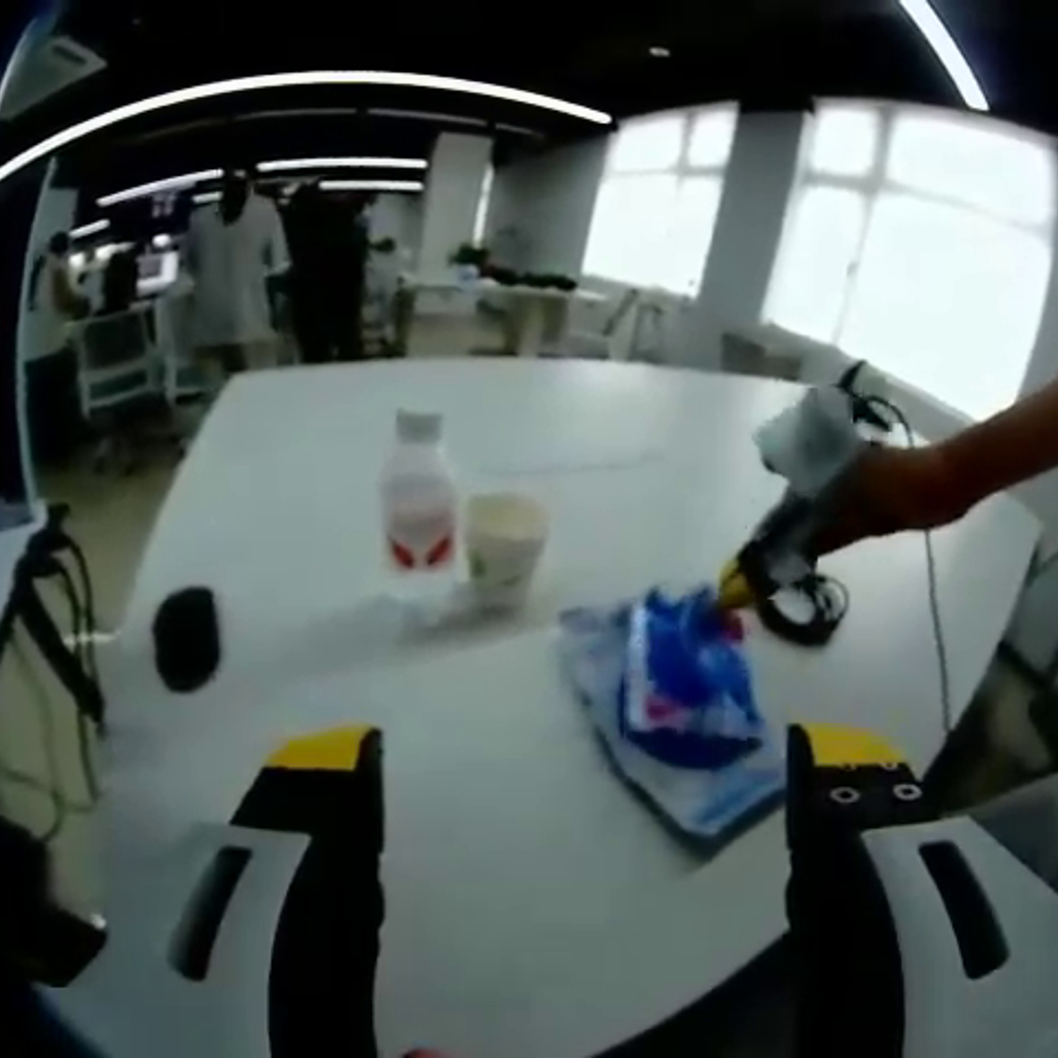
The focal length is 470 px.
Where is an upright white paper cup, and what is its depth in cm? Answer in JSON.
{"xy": [505, 545], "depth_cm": 35.0}
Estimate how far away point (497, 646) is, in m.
0.359
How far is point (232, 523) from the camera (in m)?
0.406
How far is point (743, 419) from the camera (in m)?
1.045
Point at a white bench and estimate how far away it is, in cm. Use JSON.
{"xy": [594, 441], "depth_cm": 74.4}
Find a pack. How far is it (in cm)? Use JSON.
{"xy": [673, 702], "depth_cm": 31.2}
